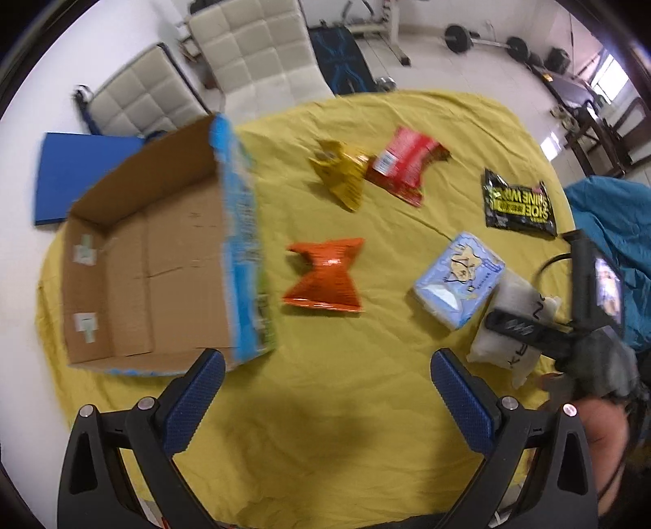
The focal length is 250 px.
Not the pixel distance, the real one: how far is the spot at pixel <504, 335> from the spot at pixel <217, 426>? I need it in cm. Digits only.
34.3
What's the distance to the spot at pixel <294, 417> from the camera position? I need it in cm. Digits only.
24.5
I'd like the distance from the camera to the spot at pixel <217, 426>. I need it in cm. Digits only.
25.1
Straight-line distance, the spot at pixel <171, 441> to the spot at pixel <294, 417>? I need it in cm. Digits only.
20.9
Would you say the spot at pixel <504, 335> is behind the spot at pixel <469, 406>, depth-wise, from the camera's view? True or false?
true
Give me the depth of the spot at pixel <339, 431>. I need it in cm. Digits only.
23.8
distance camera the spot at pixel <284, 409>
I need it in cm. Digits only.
24.7
